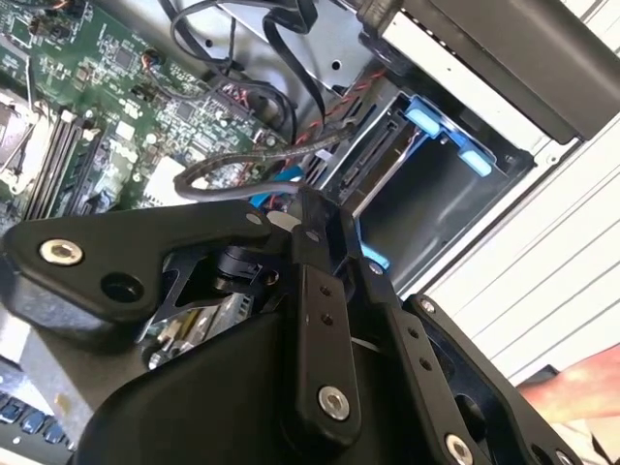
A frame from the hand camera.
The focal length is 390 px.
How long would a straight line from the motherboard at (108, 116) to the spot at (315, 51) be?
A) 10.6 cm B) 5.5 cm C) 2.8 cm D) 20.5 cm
D
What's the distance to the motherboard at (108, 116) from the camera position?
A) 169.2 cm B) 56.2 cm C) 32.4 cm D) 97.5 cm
C
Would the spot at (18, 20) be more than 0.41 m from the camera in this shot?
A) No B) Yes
A
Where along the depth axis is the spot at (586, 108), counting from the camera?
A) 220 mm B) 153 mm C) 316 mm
B
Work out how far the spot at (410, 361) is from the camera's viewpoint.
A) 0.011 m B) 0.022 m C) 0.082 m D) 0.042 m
C
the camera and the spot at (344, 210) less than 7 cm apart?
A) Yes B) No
B
